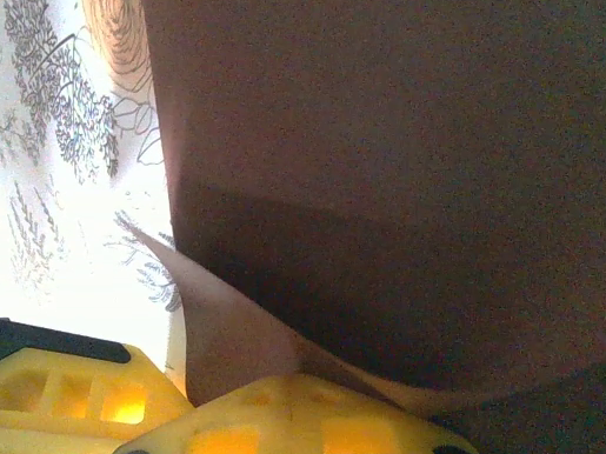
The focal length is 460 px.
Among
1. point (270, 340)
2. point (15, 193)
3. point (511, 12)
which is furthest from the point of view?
point (15, 193)

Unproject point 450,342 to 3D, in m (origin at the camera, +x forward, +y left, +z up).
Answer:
(0.064, -0.020, -0.016)

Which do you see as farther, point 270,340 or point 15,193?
point 15,193

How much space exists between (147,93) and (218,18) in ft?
0.11

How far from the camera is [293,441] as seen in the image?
0.07 metres

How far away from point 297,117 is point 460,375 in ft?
0.15

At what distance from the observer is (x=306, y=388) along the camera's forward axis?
0.08m

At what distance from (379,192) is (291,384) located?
0.04m

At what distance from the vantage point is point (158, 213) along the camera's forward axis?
0.12 meters

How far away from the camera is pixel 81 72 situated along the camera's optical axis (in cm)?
12.6

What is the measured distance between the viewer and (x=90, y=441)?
0.336 feet

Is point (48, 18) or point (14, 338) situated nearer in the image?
point (14, 338)

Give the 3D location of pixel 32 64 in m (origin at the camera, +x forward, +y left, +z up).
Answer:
(0.151, 0.092, 0.055)

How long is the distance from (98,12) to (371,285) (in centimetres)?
9.6

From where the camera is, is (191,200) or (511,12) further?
(191,200)

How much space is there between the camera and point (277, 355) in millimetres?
92

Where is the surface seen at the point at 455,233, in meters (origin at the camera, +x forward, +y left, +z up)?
(0.059, -0.019, -0.001)

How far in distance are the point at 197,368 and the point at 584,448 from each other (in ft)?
0.30

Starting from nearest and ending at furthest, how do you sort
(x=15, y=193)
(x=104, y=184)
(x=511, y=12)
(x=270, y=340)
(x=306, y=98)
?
(x=511, y=12), (x=306, y=98), (x=270, y=340), (x=104, y=184), (x=15, y=193)

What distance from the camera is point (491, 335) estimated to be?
0.06m

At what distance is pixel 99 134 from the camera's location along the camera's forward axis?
129 mm

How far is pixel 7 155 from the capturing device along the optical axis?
0.665 ft

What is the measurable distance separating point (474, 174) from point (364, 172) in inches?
0.63
